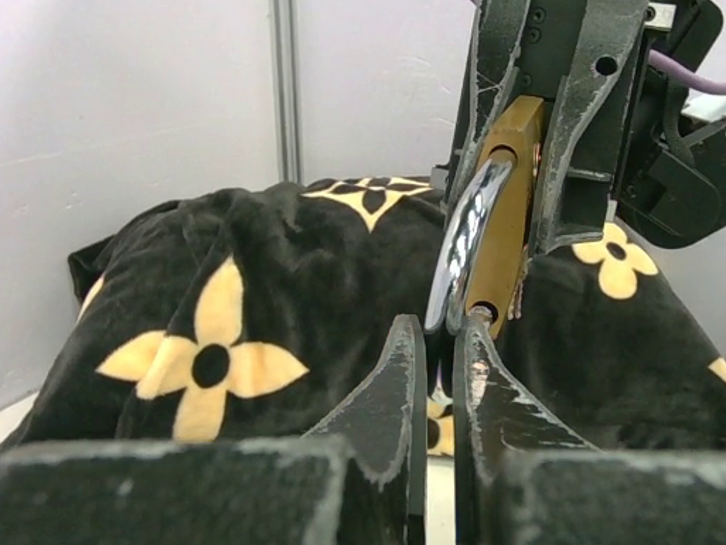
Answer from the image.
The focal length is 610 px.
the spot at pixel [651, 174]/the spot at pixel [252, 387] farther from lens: The spot at pixel [252, 387]
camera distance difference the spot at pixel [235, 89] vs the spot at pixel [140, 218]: 0.162 m
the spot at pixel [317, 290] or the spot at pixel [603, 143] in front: The spot at pixel [603, 143]
